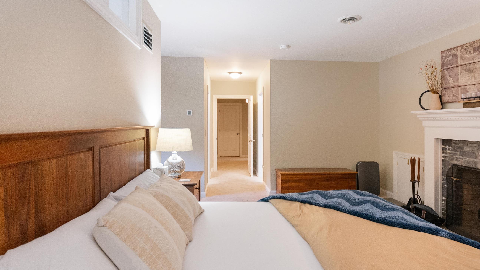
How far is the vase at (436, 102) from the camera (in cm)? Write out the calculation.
Endpoints: (436, 93), (436, 109)
Real size ~ 22.2 cm
Apparent size = 109 - 93 = 16 px
Focal length ~ 260 px
Depth = focal length * real size / apparent size = 260 * 22.2 / 16 = 360.8 cm
